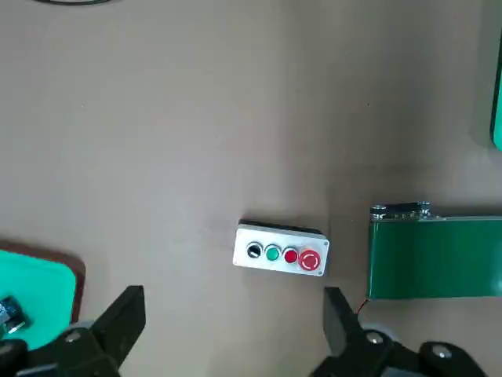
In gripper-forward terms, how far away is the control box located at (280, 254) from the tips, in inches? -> 15.1 in
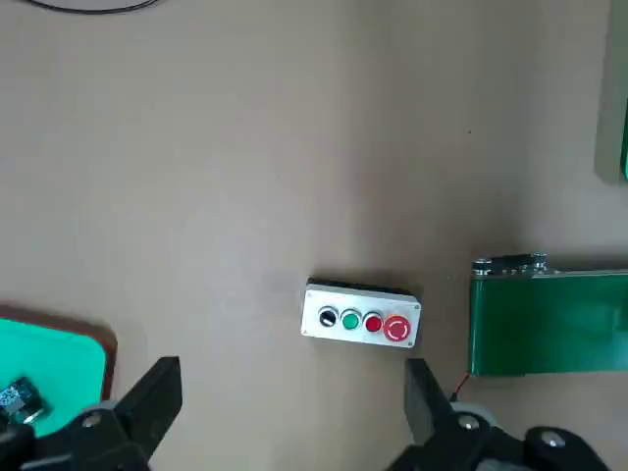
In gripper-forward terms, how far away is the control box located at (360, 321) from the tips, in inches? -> 15.1 in
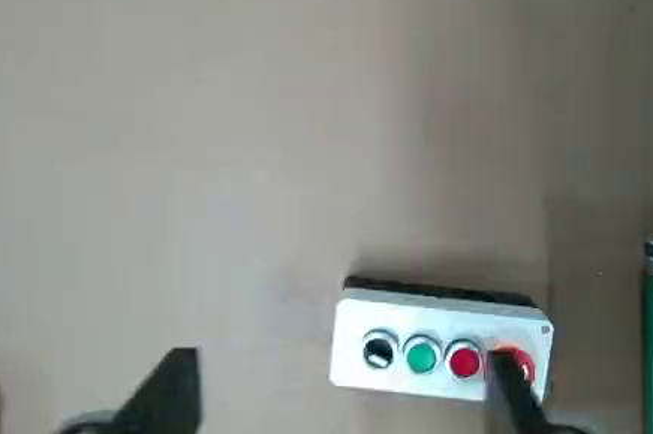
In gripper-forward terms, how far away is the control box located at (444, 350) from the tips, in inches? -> 11.2 in
